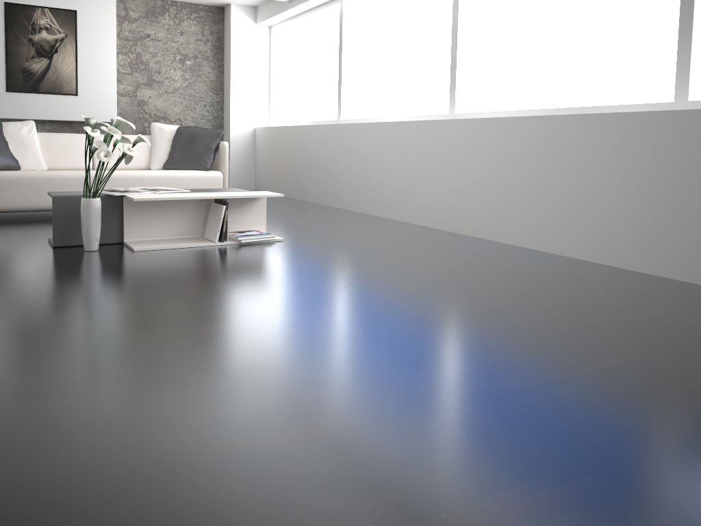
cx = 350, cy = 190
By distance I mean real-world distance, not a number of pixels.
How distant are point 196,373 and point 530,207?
281 centimetres

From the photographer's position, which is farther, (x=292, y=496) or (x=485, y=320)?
(x=485, y=320)

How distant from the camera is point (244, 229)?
166 inches

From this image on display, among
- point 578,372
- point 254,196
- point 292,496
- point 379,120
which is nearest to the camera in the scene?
point 292,496

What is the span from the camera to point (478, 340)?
6.74 feet

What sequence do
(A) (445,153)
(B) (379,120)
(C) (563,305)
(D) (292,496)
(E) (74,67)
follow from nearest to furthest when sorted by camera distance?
(D) (292,496) → (C) (563,305) → (A) (445,153) → (B) (379,120) → (E) (74,67)

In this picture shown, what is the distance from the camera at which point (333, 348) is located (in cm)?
194

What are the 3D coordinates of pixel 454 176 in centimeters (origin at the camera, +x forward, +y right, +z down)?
(462, 80, -11)

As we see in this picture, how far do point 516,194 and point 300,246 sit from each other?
1490mm

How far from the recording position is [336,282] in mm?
2874

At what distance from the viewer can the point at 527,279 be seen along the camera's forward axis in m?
3.03

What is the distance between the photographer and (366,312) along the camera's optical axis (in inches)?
93.2

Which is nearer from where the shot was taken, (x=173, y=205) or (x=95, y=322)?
(x=95, y=322)

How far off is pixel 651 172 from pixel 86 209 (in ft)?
10.3

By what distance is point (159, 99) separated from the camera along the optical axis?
7946mm

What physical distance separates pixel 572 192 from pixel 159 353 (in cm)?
269

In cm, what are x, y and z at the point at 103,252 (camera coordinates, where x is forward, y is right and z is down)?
(351, -144, 36)

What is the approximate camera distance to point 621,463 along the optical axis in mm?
1269

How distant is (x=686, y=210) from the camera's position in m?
3.05

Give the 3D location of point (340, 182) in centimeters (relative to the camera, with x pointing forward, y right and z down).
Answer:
(622, -10, -8)

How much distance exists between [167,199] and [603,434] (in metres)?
2.85

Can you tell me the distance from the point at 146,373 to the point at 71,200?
2290 mm

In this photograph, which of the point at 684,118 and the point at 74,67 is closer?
the point at 684,118
